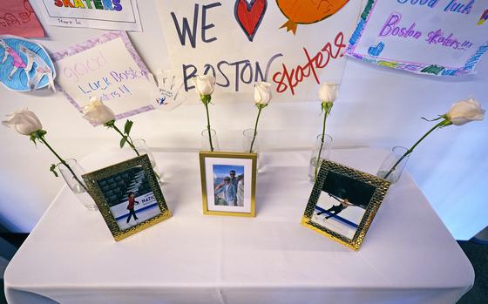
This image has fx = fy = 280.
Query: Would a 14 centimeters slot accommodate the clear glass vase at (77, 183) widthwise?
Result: Yes
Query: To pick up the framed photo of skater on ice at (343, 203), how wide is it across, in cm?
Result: 17.7
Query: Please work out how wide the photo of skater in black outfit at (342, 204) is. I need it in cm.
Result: 12.5
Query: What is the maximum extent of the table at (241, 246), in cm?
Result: 118.2
